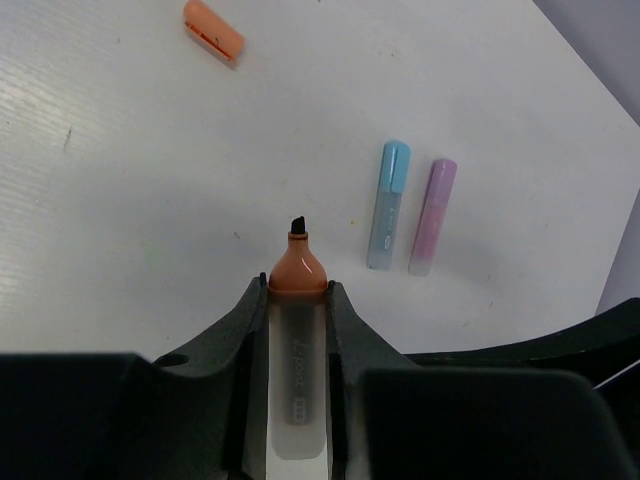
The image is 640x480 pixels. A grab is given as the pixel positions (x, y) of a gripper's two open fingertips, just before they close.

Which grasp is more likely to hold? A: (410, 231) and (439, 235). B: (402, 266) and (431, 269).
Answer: A

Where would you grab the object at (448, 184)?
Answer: [[411, 196], [443, 234]]

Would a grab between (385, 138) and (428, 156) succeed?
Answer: No

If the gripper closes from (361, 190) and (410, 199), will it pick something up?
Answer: Yes

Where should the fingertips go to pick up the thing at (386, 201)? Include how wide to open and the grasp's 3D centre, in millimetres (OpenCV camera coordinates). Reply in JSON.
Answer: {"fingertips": [[367, 204], [402, 208]], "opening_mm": 42, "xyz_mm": [62, -33, 366]}

